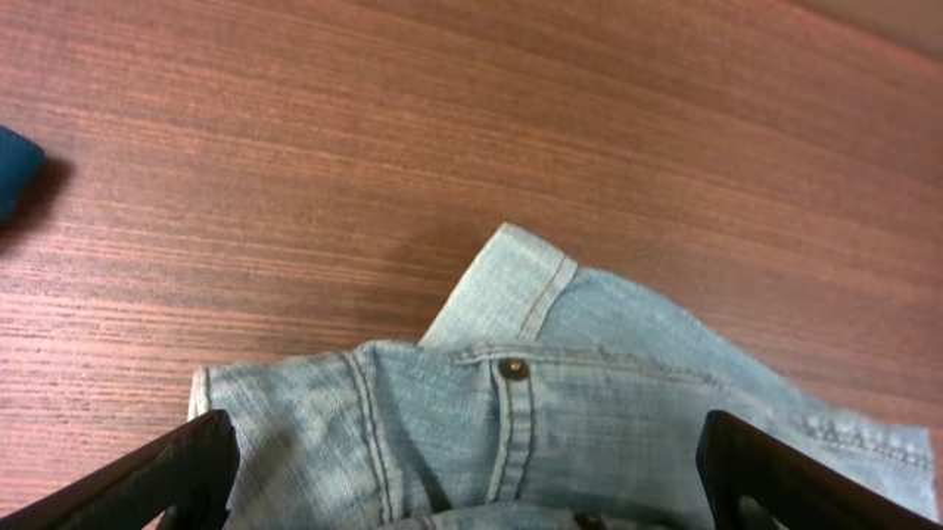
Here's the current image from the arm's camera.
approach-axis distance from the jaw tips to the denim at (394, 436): 1.2 in
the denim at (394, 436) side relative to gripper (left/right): left
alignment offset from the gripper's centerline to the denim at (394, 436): 0.8 in to the left / 1.2 in down
